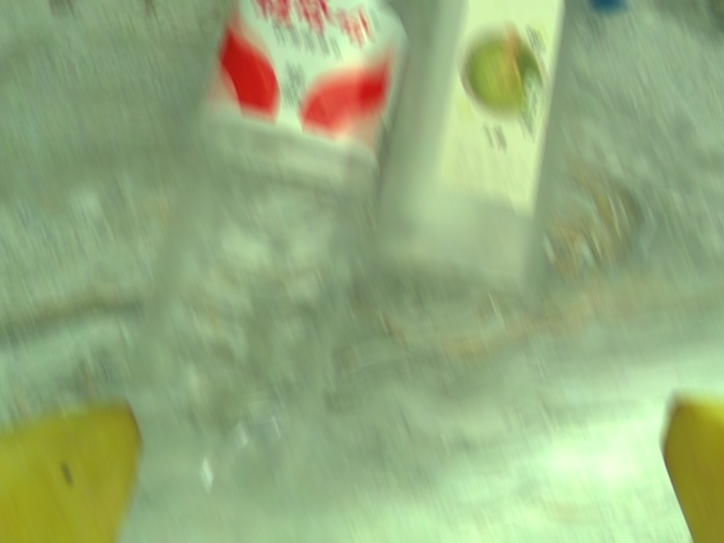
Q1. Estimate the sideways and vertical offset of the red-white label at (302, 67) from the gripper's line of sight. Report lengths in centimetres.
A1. To point right at the red-white label at (302, 67), I need to shift 2.9 centimeters left and 4.9 centimeters up.

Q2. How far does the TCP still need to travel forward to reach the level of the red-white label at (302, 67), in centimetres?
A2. Counting only the direction the gripper points, the red-white label at (302, 67) is ahead of the jaw tips by 9.4 centimeters.

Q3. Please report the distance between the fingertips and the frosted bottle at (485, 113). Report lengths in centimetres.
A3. The Euclidean distance from the gripper fingertips to the frosted bottle at (485, 113) is 10.9 centimeters.

